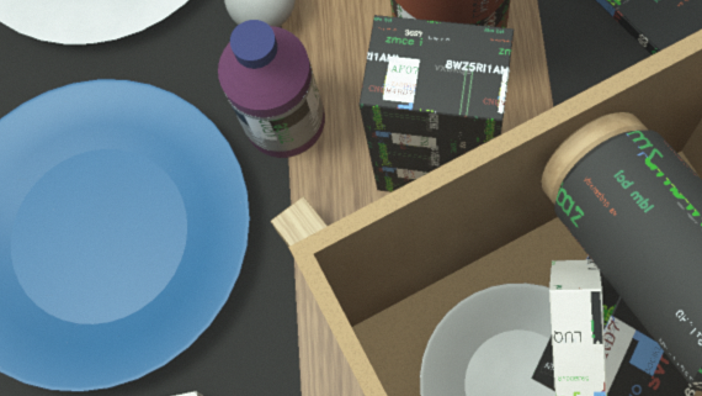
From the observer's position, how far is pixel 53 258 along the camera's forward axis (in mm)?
771

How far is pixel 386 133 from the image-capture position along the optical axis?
647 mm

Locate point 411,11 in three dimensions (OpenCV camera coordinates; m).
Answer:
(0.042, -0.127, 0.684)

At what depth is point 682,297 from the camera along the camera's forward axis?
19.62 inches

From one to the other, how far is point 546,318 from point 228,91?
27.5 centimetres

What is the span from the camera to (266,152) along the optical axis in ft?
2.554

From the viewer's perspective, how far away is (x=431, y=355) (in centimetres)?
70.7

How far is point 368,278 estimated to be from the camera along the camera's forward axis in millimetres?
632

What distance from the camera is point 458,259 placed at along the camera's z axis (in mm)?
709

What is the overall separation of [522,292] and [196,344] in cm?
24.2

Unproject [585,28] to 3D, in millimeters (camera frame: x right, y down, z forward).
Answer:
(186, -134, 793)

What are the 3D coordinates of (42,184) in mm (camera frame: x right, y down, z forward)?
(-244, -11, 791)

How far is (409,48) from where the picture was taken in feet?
2.015

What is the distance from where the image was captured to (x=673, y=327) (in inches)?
19.82
